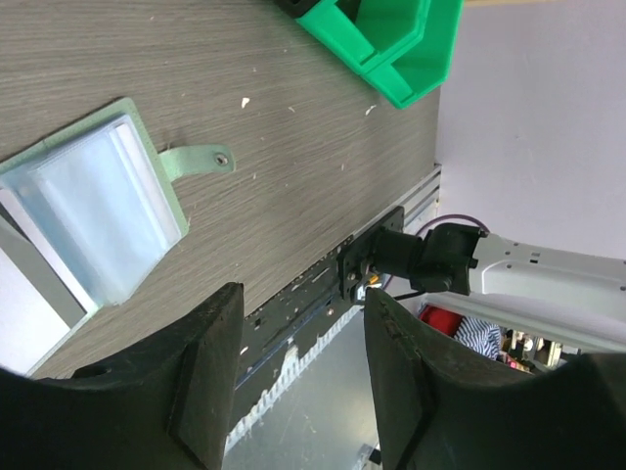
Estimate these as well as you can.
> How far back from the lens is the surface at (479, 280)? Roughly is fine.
50 cm
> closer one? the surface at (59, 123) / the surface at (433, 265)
the surface at (59, 123)
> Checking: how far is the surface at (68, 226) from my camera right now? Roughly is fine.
22 cm
